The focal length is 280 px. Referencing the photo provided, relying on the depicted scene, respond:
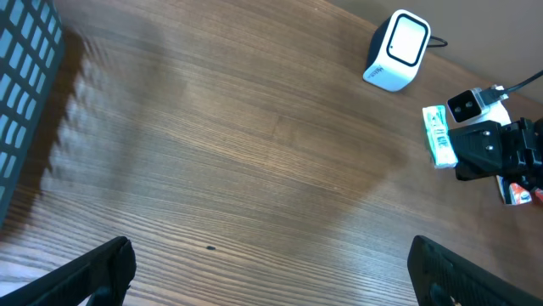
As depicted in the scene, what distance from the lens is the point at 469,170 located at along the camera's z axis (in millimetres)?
372

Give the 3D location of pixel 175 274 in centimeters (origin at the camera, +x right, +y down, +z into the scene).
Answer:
(-13.8, 17.1, 39.0)

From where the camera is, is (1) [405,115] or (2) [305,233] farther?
(1) [405,115]

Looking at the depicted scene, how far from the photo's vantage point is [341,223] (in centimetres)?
47.9

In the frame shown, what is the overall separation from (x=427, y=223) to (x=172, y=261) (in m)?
0.466

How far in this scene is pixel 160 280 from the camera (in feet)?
1.259

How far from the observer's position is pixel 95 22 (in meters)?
0.427

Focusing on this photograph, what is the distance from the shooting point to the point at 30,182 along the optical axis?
362 mm

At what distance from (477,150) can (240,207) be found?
0.336 m

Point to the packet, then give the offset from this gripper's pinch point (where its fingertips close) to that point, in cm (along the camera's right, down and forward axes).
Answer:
[438,135], offset (21.2, -5.7, 25.1)

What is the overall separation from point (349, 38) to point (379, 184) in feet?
0.991

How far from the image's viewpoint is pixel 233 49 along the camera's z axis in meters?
0.485

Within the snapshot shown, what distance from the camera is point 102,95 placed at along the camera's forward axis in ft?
1.341

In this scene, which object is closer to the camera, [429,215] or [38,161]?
[38,161]

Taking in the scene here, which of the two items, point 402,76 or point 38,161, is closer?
point 38,161

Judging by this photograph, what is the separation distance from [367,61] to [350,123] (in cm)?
14.5

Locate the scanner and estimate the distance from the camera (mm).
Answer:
(397,51), 504 mm

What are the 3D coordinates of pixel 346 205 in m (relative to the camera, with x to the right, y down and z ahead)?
(0.132, 0.091, 0.488)

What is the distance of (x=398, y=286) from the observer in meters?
0.486
